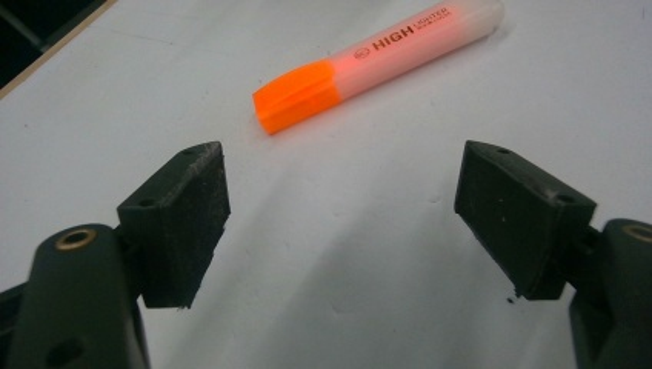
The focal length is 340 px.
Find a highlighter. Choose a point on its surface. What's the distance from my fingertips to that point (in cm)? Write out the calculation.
Where the fingertips would meet: at (341, 170), depth ≈ 10.8 cm
Highlighter: at (312, 88), depth ≈ 15.5 cm
Ahead = object depth − fingertip depth = 15.5 − 10.8 = 4.7 cm
Right of the fingertips ≈ -1.1 cm
Down from the fingertips ≈ -4.0 cm
Total distance = √(ahead² + right² + down²) = √(4.7² + (-1.1)² + (-4.0)²) = 6.3 cm
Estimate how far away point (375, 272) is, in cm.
11.4
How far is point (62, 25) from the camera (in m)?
1.293
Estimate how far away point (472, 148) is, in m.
0.097
